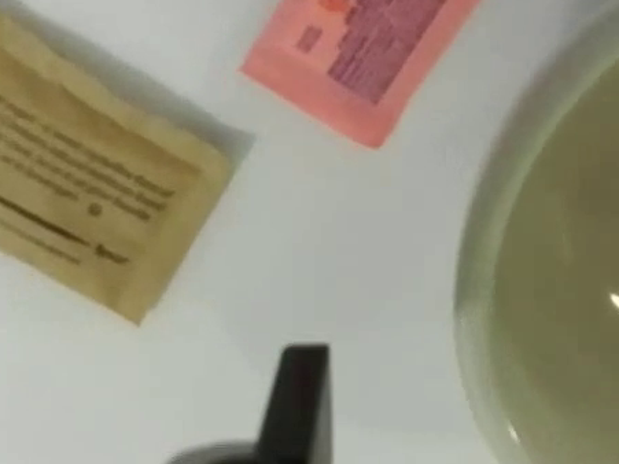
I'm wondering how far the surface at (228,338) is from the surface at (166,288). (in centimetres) 2.0 cm
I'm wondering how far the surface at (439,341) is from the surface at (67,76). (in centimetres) 10.6 cm
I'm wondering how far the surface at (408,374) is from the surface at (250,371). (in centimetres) 3.9 cm
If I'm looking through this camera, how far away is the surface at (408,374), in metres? 0.252 m
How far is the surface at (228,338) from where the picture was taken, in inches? 9.6 in
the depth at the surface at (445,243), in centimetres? 23.7 cm
